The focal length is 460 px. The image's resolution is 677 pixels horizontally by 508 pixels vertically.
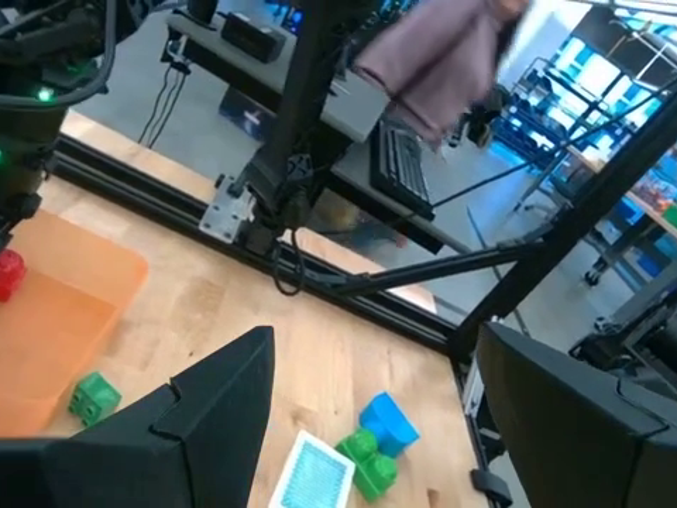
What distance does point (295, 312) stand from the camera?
2.034 feet

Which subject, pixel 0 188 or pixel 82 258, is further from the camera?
pixel 82 258

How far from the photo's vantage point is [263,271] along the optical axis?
2.135 feet

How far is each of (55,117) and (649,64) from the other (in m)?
5.16

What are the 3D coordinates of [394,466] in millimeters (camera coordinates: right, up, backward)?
(56, -214, -456)

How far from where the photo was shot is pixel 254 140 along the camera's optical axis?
126.76 inches

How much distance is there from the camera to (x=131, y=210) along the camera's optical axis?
601 millimetres

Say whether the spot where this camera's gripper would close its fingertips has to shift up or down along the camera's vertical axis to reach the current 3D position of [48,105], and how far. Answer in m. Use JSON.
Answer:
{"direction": "up", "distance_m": 0.119}

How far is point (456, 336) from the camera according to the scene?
734mm

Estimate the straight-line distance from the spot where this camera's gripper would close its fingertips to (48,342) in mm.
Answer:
400

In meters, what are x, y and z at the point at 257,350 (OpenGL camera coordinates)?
(-0.016, -0.019, -0.089)

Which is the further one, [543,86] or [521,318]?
[543,86]

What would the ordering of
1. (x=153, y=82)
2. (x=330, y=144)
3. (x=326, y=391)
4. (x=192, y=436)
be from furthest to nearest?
(x=153, y=82)
(x=330, y=144)
(x=326, y=391)
(x=192, y=436)

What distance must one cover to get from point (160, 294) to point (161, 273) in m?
0.04

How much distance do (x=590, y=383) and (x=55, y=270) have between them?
1.638 feet

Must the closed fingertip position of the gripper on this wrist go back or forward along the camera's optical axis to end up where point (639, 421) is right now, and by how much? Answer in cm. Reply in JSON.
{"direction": "back", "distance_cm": 4.9}

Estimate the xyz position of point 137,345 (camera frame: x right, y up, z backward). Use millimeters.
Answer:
(-200, -91, -449)

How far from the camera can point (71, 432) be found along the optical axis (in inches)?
13.97

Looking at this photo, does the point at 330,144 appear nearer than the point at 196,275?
No

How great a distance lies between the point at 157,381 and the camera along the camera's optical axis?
42.9cm

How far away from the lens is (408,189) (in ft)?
3.11

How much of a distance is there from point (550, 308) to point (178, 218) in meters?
3.67

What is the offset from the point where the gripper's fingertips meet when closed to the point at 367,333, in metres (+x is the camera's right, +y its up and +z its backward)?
(0.034, -0.097, -0.562)

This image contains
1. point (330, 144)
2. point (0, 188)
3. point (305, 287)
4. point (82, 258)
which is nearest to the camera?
point (0, 188)

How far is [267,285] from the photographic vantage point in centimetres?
63.2

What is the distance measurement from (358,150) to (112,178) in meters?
0.59

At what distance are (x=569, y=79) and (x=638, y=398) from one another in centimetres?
521.8
